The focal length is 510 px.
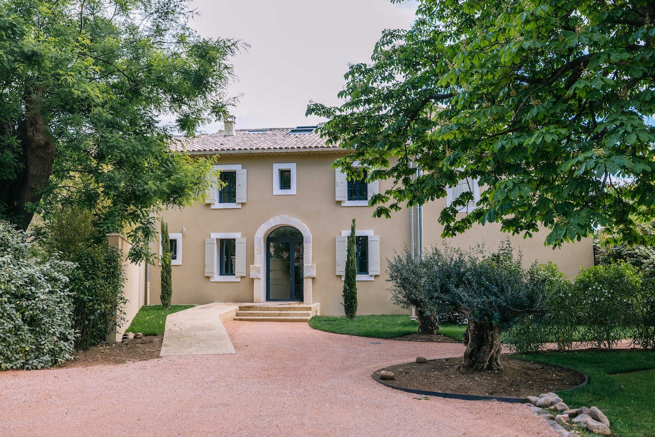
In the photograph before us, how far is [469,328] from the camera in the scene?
22.3 feet

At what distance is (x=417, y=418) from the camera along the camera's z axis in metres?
4.93

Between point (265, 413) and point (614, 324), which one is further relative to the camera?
point (614, 324)

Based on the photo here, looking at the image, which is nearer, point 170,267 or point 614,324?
point 614,324

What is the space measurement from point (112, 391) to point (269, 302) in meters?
9.91

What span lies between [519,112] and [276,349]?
6.08 metres

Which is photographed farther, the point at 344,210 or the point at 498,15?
the point at 344,210

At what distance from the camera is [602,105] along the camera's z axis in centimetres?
622

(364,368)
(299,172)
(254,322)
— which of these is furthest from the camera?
(299,172)

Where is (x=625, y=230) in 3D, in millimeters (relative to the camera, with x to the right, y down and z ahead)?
(4146, 163, 7133)

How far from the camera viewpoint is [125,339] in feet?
34.2

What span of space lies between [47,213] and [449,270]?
22.6ft

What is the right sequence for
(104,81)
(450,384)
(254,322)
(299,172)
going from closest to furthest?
(450,384) < (104,81) < (254,322) < (299,172)

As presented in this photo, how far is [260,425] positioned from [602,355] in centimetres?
578

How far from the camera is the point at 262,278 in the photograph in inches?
642

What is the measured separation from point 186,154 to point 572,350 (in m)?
8.68

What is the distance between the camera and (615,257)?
13.9 metres

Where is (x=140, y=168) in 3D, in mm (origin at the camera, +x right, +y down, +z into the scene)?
(-3496, -934, 9578)

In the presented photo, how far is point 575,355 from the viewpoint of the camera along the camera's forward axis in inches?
313

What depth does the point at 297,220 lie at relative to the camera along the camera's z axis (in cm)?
1636

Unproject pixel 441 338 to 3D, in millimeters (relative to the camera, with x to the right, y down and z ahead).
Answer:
(2415, 2542, 10867)

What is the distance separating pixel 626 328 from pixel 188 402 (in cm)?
702

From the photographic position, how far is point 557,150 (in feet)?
18.5
